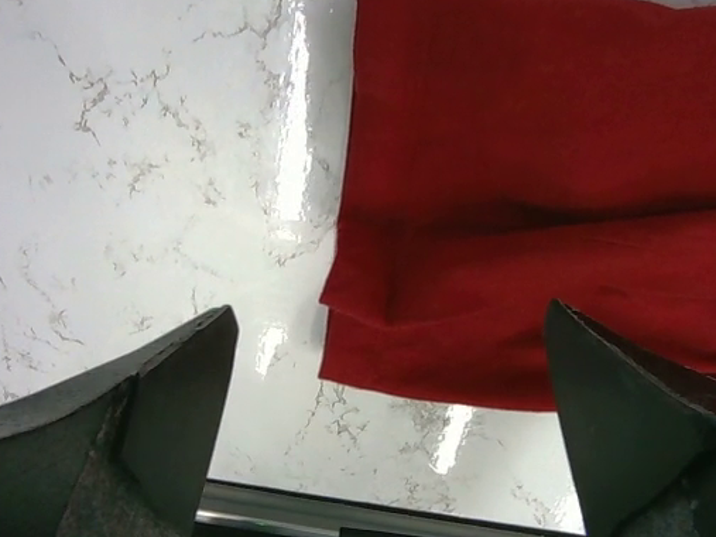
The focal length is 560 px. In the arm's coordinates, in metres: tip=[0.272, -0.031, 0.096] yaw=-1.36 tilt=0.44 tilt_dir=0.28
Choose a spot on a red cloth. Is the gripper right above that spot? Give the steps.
Red cloth: at (622, 158)
Going straight down, the gripper lands at: (395, 210)
Gap right in the image ~ 0.085 m
Gap up in the image ~ 0.023 m
Image right, in the arm's axes = (cos(yaw), sin(yaw)) = (cos(-1.36), sin(-1.36)) = (0.209, -0.978)
Image up, in the arm's axes = (-sin(yaw), cos(yaw)) = (0.978, 0.209)
Move = gap right * image right + gap up * image up = 0.085 * (0.209, -0.978) + 0.023 * (0.978, 0.209) = (0.040, -0.078) m
Target = tip + move = (0.272, -0.031) + (0.040, -0.078) = (0.312, -0.109) m
Length of the move = sqrt(0.040**2 + (-0.078)**2) = 0.088 m
Lined up (within 0.02 m)? 0.088 >= 0.02, so no
